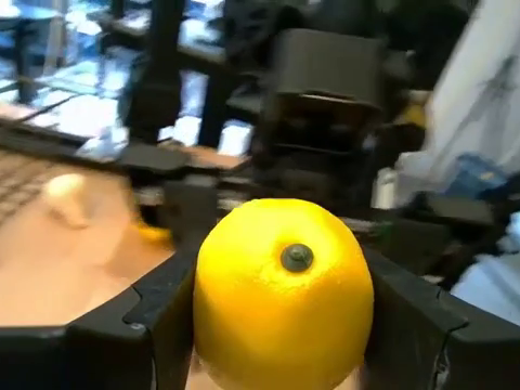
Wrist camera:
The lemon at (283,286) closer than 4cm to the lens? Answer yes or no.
no

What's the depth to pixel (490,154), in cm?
about 308.1cm

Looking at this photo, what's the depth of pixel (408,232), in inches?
about 7.2in

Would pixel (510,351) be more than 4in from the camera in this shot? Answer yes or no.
no

